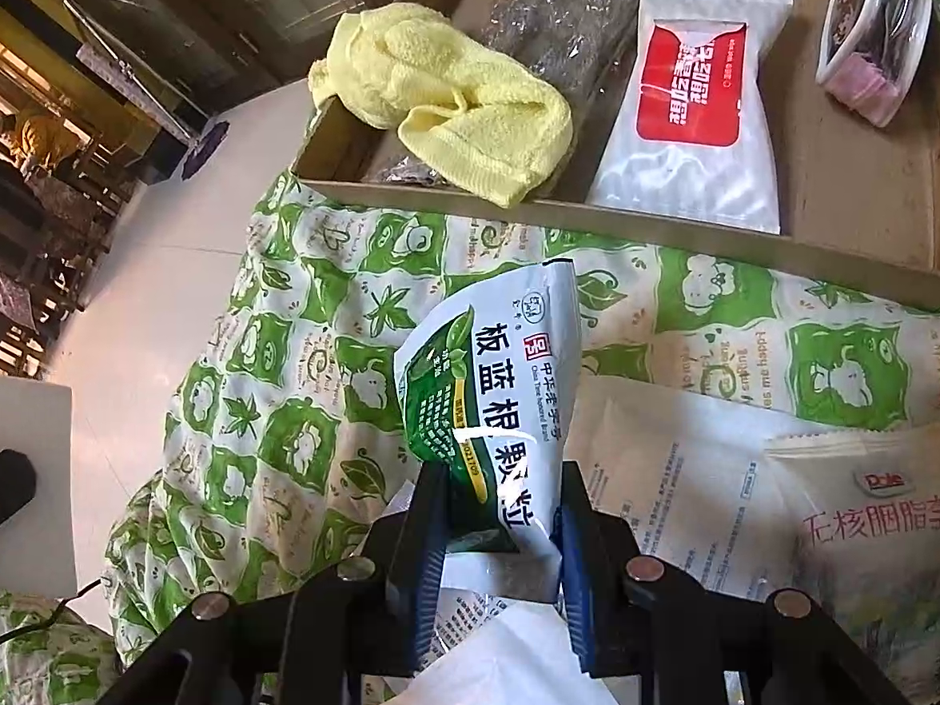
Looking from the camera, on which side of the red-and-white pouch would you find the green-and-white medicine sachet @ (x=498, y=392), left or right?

left

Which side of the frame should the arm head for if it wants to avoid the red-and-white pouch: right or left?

left

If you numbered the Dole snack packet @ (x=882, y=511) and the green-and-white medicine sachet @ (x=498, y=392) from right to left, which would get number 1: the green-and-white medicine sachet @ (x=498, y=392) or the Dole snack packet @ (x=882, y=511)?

the Dole snack packet

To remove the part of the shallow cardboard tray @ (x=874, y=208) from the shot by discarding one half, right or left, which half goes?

right

